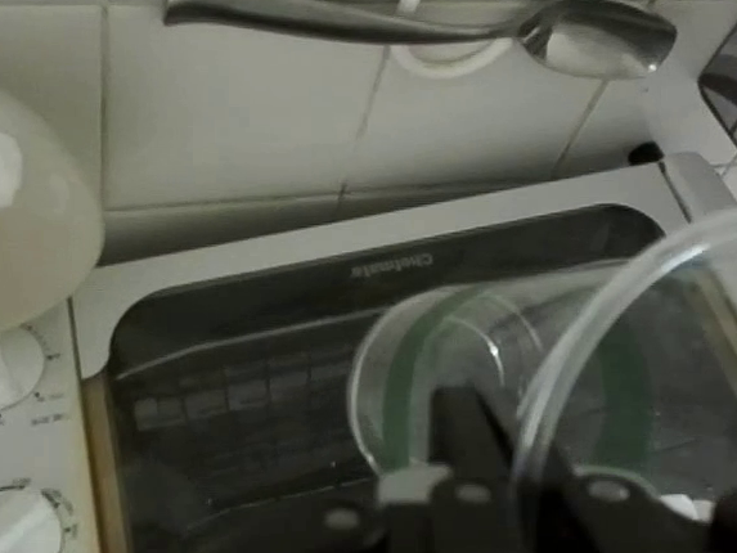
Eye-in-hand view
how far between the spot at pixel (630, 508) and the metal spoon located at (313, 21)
10.4in
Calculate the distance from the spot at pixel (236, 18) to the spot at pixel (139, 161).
3.3in
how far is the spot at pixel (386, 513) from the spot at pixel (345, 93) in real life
11.5in
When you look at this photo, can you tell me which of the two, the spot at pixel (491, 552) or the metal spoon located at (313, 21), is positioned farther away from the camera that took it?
the metal spoon located at (313, 21)
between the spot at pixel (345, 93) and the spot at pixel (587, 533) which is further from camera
the spot at pixel (345, 93)
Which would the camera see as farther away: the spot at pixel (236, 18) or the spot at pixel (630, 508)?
the spot at pixel (236, 18)
